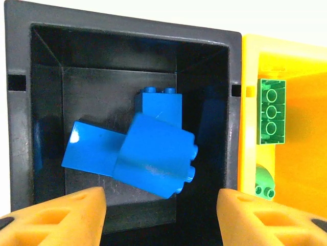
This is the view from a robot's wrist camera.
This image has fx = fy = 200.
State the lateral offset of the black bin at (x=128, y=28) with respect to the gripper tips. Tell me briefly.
1.7 centimetres to the left, roughly.
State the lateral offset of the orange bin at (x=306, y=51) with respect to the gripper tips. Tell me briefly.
9.7 centimetres to the right, roughly.
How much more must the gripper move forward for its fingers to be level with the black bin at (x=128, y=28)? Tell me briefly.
About 3.9 centimetres, forward only.
